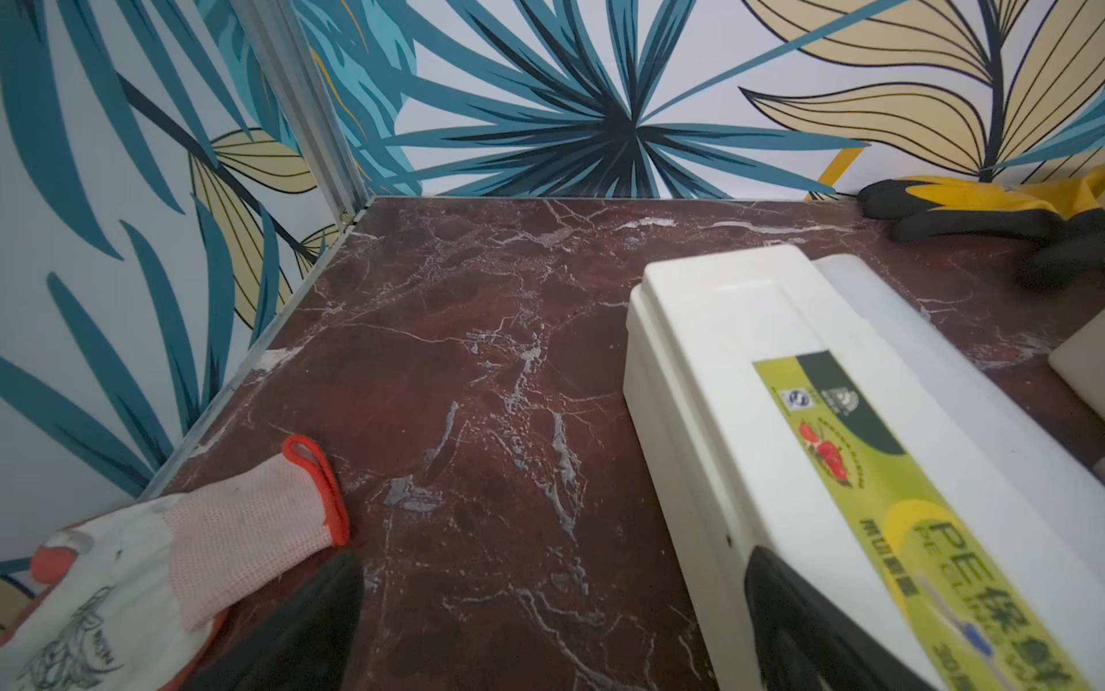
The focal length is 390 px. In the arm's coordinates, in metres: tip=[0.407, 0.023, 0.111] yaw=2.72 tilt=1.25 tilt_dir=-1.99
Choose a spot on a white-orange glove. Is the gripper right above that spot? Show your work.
White-orange glove: at (178, 551)
Where the gripper would land: (552, 642)
Gap right in the image: about -0.176 m
Gap up in the image: about 0.032 m
Image right, in the arm's axes = (cos(yaw), sin(yaw)) = (cos(2.72), sin(2.72)) = (-0.912, 0.409)
Image up, in the arm's axes = (-sin(yaw), cos(yaw)) = (-0.409, -0.912)
Move = gap right * image right + gap up * image up = -0.176 * (-0.912, 0.409) + 0.032 * (-0.409, -0.912) = (0.147, -0.101) m
Target = tip + move = (0.407, 0.023) + (0.147, -0.101) = (0.554, -0.078) m
Length of the move = sqrt(0.147^2 + (-0.101)^2) = 0.178 m
Lined up (within 0.02 m)? 0.178 >= 0.02, so no
